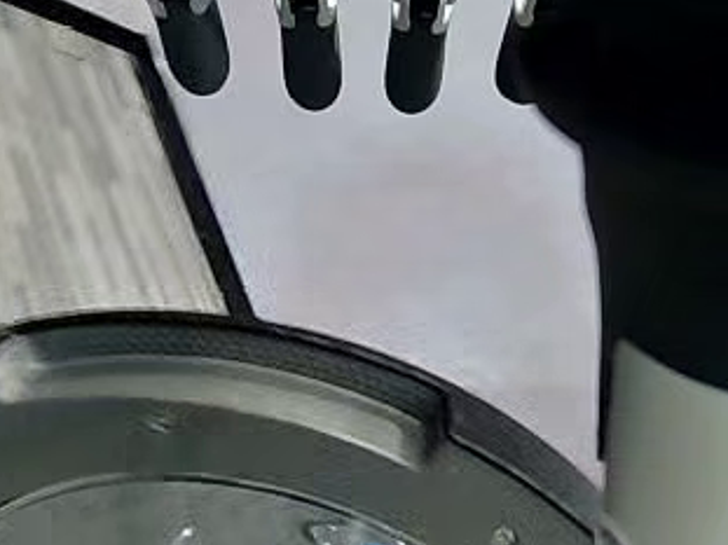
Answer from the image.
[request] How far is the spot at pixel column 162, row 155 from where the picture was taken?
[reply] 48.3 inches
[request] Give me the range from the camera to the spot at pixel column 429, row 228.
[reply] 40.4 inches
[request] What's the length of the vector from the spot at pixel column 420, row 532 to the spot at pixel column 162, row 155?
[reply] 42.7 inches
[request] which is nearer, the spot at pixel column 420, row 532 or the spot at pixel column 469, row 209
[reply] the spot at pixel column 420, row 532
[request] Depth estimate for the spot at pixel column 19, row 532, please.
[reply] 10.1 inches
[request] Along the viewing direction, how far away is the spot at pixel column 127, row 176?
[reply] 44.2 inches
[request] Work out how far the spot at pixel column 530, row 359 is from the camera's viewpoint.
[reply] 37.1 inches
